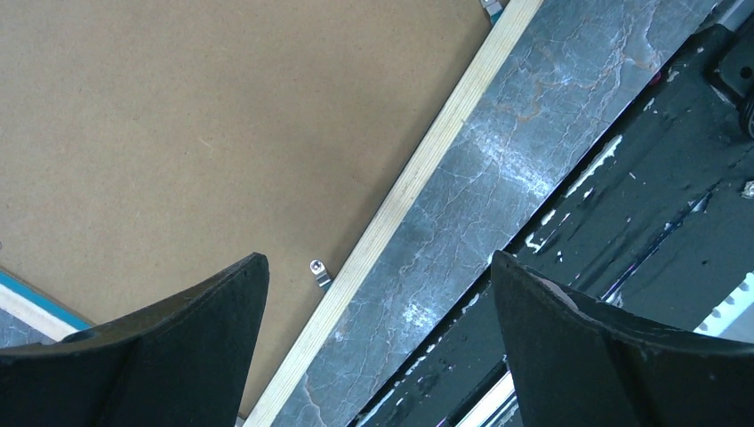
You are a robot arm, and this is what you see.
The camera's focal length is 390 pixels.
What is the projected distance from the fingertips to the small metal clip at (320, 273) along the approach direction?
4.3 cm

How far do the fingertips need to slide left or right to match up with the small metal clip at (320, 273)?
left by 3.7 cm

